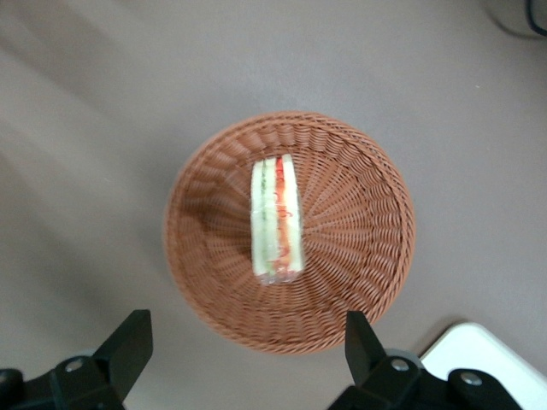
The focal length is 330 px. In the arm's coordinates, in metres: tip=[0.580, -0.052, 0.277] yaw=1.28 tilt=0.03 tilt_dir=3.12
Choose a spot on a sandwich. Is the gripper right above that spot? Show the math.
Sandwich: at (277, 219)
Going straight down, the gripper lands at: (264, 237)
Error right in the picture ~ 0.013 m
Error up in the picture ~ 0.017 m
Picture right, in the arm's axes = (cos(yaw), sin(yaw)) = (cos(1.28), sin(1.28)) = (0.287, 0.958)
Picture up, in the arm's axes = (-sin(yaw), cos(yaw)) = (-0.958, 0.287)
Move = error right * picture right + error up * picture up = 0.013 * (0.287, 0.958) + 0.017 * (-0.958, 0.287) = (-0.013, 0.017) m
Target = tip + move = (0.580, -0.052) + (-0.013, 0.017) = (0.567, -0.035) m
Length of the move = sqrt((-0.013)**2 + 0.017**2) = 0.021 m
Lined up (within 0.02 m)? 0.021 >= 0.02, so no
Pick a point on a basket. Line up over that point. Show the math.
Basket: at (359, 222)
Going straight down, the gripper lands at: (264, 237)
Error right in the picture ~ 0.119 m
Error up in the picture ~ -0.002 m
Picture right, in the arm's axes = (cos(yaw), sin(yaw)) = (cos(1.28), sin(1.28)) = (0.287, 0.958)
Picture up, in the arm's axes = (-sin(yaw), cos(yaw)) = (-0.958, 0.287)
Move = error right * picture right + error up * picture up = 0.119 * (0.287, 0.958) + (-0.002) * (-0.958, 0.287) = (0.036, 0.113) m
Target = tip + move = (0.580, -0.052) + (0.036, 0.113) = (0.616, 0.061) m
Length of the move = sqrt(0.036**2 + 0.113**2) = 0.119 m
Lined up to begin with (within 0.02 m)? 0.119 >= 0.02, so no
